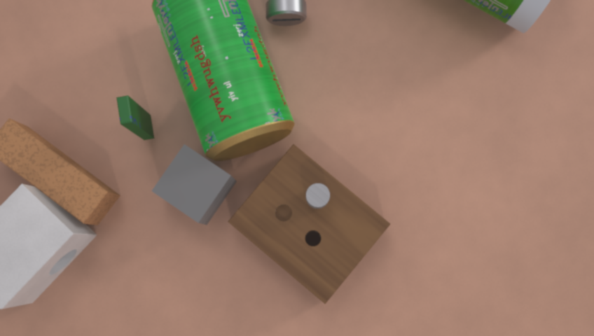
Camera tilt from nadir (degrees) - 7 deg
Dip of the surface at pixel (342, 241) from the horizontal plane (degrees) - 0 deg
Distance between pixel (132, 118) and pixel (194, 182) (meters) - 0.06 meters
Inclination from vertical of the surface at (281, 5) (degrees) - 78 deg
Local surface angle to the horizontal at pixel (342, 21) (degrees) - 0 deg
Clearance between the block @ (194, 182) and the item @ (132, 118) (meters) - 0.03 meters
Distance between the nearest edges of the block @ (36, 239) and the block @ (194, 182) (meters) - 0.06 meters
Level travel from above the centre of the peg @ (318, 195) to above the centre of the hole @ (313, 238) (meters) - 0.03 meters
